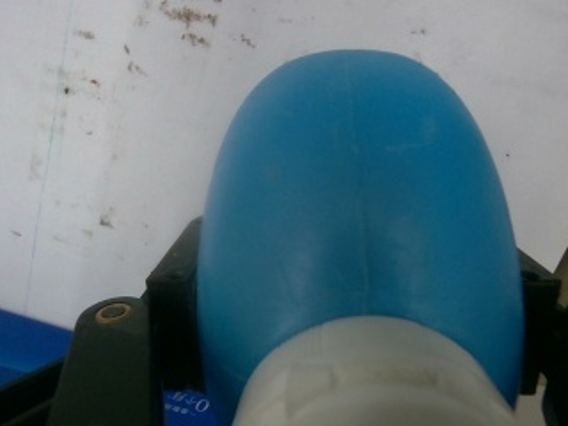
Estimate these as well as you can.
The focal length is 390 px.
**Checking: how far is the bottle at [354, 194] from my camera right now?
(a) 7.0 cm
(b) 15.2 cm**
a

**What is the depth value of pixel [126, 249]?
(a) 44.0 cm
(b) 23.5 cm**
b

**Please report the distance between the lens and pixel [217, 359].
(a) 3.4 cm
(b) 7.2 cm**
b

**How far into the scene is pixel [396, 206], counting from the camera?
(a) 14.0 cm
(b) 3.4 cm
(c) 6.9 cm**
c

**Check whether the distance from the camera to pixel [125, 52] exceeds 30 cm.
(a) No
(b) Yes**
a

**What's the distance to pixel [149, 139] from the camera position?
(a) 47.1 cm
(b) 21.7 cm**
b

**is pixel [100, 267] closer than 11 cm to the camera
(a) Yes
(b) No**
b

